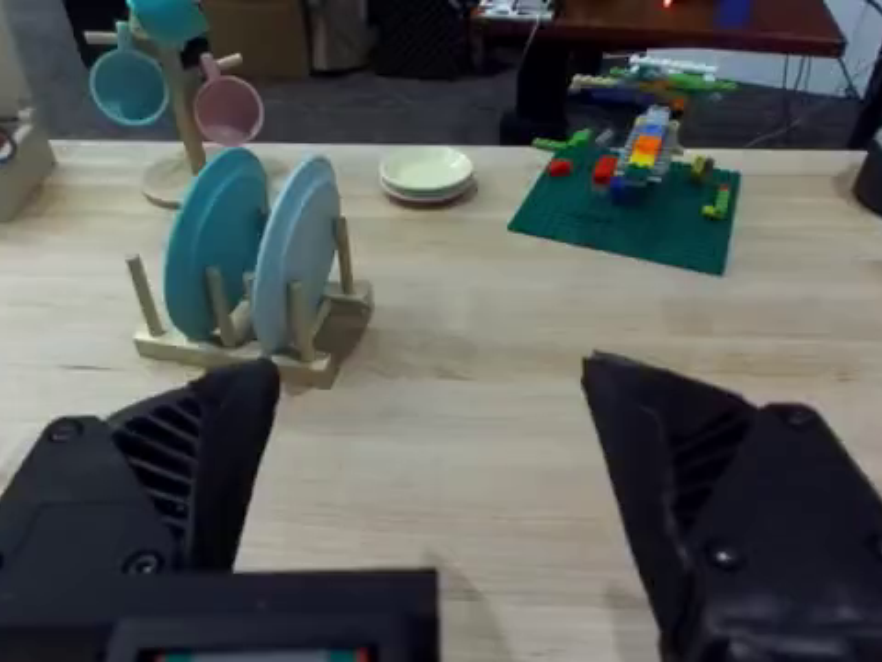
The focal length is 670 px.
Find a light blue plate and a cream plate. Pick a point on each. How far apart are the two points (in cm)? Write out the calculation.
Light blue plate: at (217, 232), depth ~ 36.7 cm
Cream plate: at (421, 171), depth ~ 57.4 cm
Offset across the image ~ 13.5 cm
Depth offset = 57.4 - 36.7 = 20.7 cm
Total distance = sqrt(offset across the image**2 + depth offset**2) = sqrt(13.5**2 + 20.7**2) = 24.7 cm
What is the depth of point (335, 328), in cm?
43.6
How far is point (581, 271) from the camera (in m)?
0.481
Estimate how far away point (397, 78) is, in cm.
294.9
